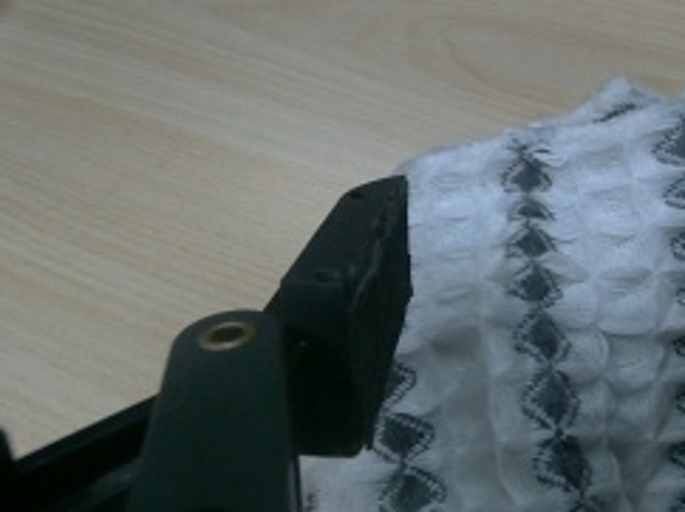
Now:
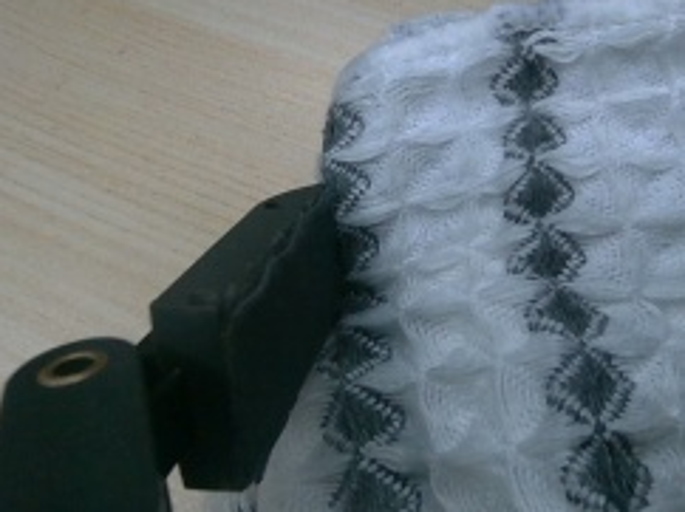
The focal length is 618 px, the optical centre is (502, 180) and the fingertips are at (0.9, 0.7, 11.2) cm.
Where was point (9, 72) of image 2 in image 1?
[71, 182]
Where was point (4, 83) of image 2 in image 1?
[66, 191]
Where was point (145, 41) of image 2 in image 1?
[180, 155]
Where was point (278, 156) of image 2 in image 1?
[287, 245]
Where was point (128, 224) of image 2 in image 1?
[169, 301]
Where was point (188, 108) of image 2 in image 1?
[215, 209]
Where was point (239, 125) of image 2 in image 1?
[256, 222]
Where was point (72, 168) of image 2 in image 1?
[123, 257]
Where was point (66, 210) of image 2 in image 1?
[119, 291]
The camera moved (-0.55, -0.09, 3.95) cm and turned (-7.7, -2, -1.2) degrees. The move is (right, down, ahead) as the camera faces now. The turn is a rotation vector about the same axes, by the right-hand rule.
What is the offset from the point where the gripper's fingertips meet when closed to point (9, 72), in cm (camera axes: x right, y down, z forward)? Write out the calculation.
Match in image 1: (71, 182)
Lens distortion: small
With the camera's turn undone = (71, 182) rotated by (7.7, 2, 1.2) degrees = (99, 91)
Parallax in x = 99 - 9 = 90 px
Pixels from centre = 99 - 502 = -403 px
Depth = (focal length × move right - pixels from centre × move ahead) / parallax = (618 × (-0.55) - (-403) × 3.95) / 90 = (-339.9 - (-1591.85)) / 90 = 1251.95 / 90 = 13.9 cm
Right of the camera = (x - centre x) × depth / focal length = (9 - 502) × 13.9 / 618 = -11.1 cm
Down from the camera = (y - centre y) × depth / focal length = (72 - 180) × 13.9 / 618 = -2.4 cm
From the fingertips = (right, down, depth) - fingertips = (-11.1, -2.4, 13.9) - (0.9, 0.7, 11.2) = (-12.0, -3.1, 2.7) cm
Between the fingers? no
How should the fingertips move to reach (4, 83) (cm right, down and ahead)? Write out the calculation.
Match in image 1: (66, 191)
Lens distortion: small
With the camera's turn undone = (66, 191) rotated by (7.7, 2, 1.2) degrees = (95, 100)
Parallax in x = 95 - 4 = 91 px
Pixels from centre = 95 - 502 = -407 px
Depth = (focal length × move right - pixels from centre × move ahead) / parallax = (618 × (-0.55) - (-407) × 3.95) / 91 = (-339.9 - (-1607.65)) / 91 = 1267.75 / 91 = 13.9 cm
Right of the camera = (x - centre x) × depth / focal length = (4 - 502) × 13.9 / 618 = -11.2 cm
Down from the camera = (y - centre y) × depth / focal length = (83 - 180) × 13.9 / 618 = -2.2 cm
From the fingertips = (right, down, depth) - fingertips = (-11.2, -2.2, 13.9) - (0.9, 0.7, 11.2) = (-12.1, -2.9, 2.7) cm
Between the fingers? no
